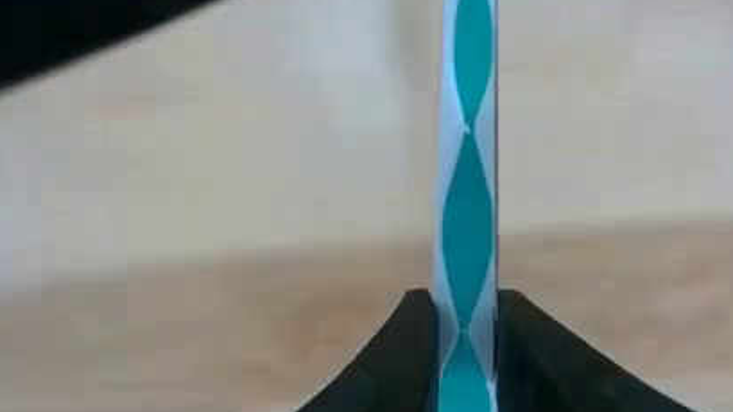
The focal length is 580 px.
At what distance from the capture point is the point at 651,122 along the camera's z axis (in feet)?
0.544

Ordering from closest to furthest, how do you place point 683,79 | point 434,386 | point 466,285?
point 434,386 < point 466,285 < point 683,79

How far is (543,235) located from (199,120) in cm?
10.8

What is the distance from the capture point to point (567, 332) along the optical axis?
0.084 m

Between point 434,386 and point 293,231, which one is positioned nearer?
point 434,386

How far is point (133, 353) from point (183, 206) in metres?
0.048

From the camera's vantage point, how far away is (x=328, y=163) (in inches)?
6.89

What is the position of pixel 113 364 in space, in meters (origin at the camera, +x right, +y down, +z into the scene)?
(-0.077, 0.049, 0.183)

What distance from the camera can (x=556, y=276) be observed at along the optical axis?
0.556 feet

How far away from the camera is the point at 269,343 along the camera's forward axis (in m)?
0.178

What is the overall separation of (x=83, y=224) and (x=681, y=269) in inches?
7.12

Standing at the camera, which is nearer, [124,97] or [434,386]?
[434,386]

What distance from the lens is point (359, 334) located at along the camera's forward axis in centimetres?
17.6

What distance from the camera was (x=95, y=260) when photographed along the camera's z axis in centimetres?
18.2

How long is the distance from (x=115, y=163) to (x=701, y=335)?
184 mm

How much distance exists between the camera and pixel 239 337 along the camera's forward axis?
0.586 ft

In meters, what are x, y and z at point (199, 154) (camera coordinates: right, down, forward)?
(-0.049, -0.015, 0.178)

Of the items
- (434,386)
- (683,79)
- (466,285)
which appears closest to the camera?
(434,386)

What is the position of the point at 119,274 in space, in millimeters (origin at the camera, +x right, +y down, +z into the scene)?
(-74, 21, 181)

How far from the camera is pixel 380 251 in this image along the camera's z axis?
0.572ft

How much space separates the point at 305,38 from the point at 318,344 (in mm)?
91

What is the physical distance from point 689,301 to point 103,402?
181 millimetres

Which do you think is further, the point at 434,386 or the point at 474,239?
the point at 474,239
